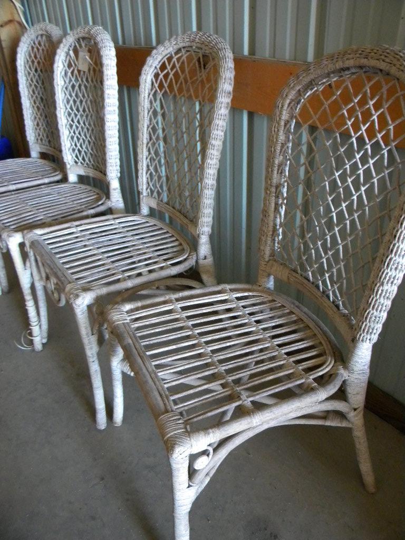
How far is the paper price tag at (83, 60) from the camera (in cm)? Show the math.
Opposite edges: (85, 48), (82, 71)
Physical size ≈ 8.7 cm
Apparent size = √((85 − 82)² + (71 − 48)²) = 23 px
Focal length ≈ 450 px
Distance from the camera = focal length × physical size ÷ apparent size = 450 × 8.7 ÷ 23 = 170.2 cm
